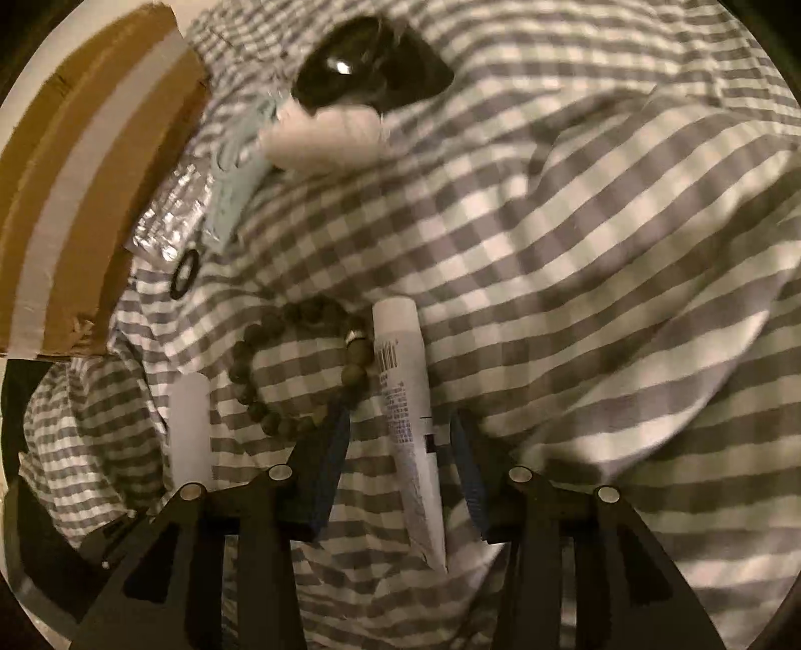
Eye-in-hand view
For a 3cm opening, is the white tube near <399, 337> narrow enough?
Yes.
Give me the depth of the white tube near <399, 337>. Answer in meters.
0.120
